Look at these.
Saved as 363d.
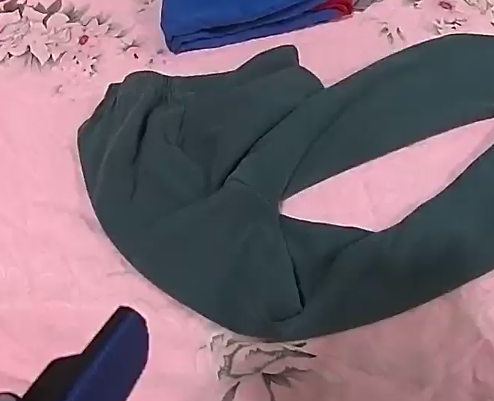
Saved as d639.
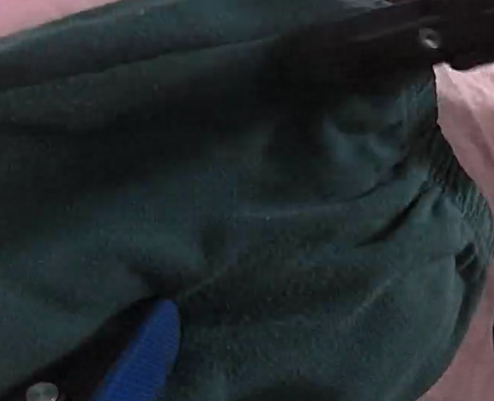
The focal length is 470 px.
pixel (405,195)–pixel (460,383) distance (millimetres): 83
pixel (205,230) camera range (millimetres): 149
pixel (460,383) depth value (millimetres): 166
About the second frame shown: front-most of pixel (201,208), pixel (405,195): pixel (201,208)
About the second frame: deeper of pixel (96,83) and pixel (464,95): pixel (464,95)
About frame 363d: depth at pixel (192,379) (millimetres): 300
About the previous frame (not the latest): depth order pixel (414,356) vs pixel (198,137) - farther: pixel (198,137)
